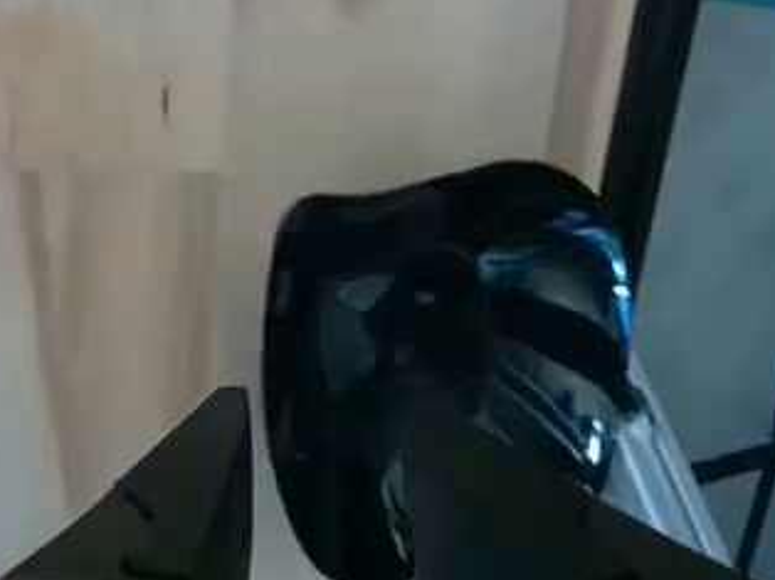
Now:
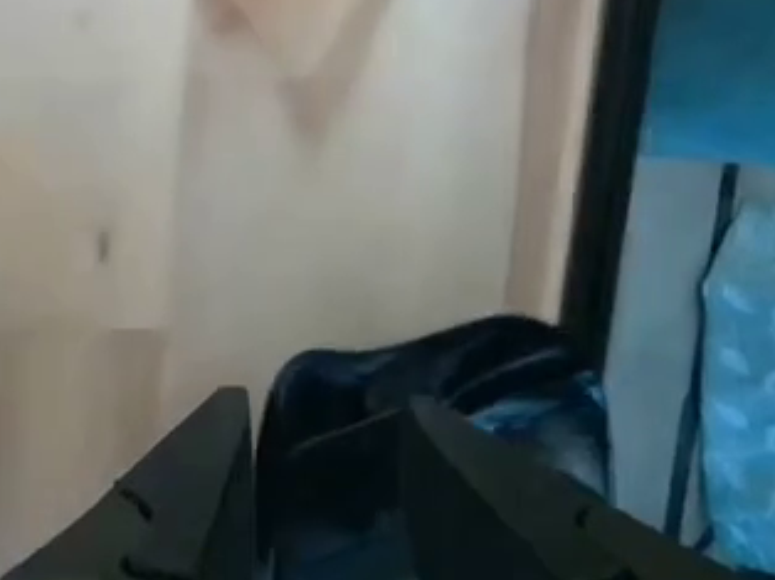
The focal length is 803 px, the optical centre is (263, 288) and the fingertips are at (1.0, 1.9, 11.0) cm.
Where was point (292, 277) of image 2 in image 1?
[336, 126]
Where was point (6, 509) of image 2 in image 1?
[96, 323]
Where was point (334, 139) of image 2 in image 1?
[376, 0]
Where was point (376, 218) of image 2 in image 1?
[416, 73]
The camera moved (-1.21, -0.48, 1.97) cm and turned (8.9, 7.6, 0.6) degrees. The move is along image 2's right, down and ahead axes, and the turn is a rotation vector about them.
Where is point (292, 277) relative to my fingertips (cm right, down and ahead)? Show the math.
Same point in image 1: (336, 126)
Lens distortion: small
With the camera's turn undone = (336, 126) rotated by (-8.9, -7.6, -0.6) degrees = (228, 253)
Parallax in x = 228 - 292 = -64 px
Pixels from centre = 228 - 263 = -35 px
Depth = (focal length * move right - pixels from centre * move ahead) / parallax = (803 * (-1.21) - (-35) * 1.97) / (-64) = (-971.63 - (-68.95)) / (-64) = -902.68 / (-64) = 14.1 cm
Right of the camera = (x - centre x) * depth / focal length = (292 - 263) * 14.1 / 803 = 0.5 cm
Down from the camera = (y - centre y) * depth / focal length = (277 - 288) * 14.1 / 803 = -0.2 cm
Offset = (right, down, depth) - fingertips = (0.5, -0.2, 14.1) - (1.0, 1.9, 11.0) = (-0.5, -2.1, 3.1) cm
Between the fingers? no
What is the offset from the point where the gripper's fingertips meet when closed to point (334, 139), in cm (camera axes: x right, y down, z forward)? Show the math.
Same point in image 1: (376, 0)
Lens distortion: small
With the camera's turn undone = (376, 0) rotated by (-8.9, -7.6, -0.6) degrees = (264, 136)
Parallax in x = 264 - 334 = -70 px
Pixels from centre = 264 - 263 = 1 px
Depth = (focal length * move right - pixels from centre * move ahead) / parallax = (803 * (-1.21) - 1 * 1.97) / (-70) = (-971.63 - 1.97) / (-70) = -973.6 / (-70) = 13.9 cm
Right of the camera = (x - centre x) * depth / focal length = (334 - 263) * 13.9 / 803 = 1.2 cm
Down from the camera = (y - centre y) * depth / focal length = (139 - 288) * 13.9 / 803 = -2.6 cm
Offset = (right, down, depth) - fingertips = (1.2, -2.6, 13.9) - (1.0, 1.9, 11.0) = (0.2, -4.5, 2.9) cm
Between the fingers? no
